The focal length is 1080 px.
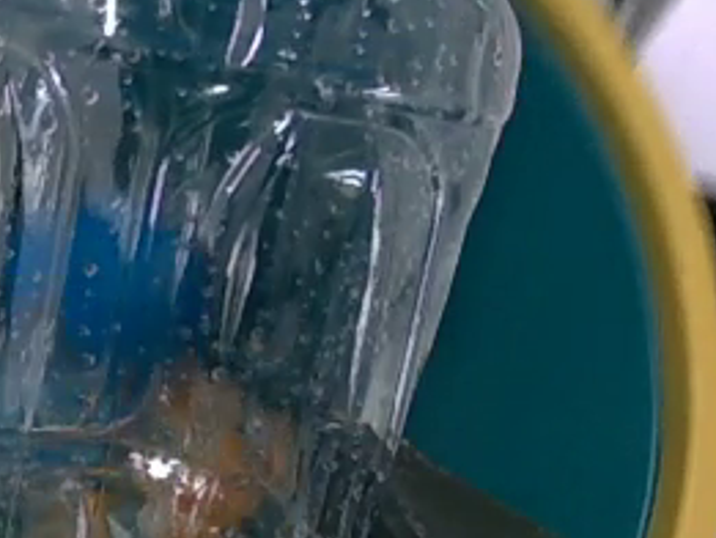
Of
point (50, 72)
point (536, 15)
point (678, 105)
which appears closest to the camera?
point (50, 72)

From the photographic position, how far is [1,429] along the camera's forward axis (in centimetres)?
9.6

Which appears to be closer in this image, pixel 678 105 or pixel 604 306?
pixel 604 306

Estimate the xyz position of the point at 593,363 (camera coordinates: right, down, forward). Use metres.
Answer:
(0.051, 0.021, 0.254)

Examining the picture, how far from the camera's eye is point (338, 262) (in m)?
0.101

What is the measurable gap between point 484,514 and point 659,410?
0.147 meters

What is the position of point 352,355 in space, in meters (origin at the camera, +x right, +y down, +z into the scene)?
(-0.001, 0.008, 0.105)

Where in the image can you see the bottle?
(154,306)

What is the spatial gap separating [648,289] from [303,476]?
155 mm

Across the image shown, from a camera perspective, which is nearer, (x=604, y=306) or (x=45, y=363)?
(x=45, y=363)

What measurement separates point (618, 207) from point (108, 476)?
17.4cm

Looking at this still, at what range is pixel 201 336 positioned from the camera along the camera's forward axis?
97mm

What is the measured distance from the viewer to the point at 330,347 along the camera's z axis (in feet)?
0.338

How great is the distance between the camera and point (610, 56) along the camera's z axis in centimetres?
24.5

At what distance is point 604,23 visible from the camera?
24.7 centimetres

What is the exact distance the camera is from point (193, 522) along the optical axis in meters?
0.100

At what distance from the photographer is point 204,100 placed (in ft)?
0.306

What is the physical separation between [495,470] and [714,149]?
41.6cm
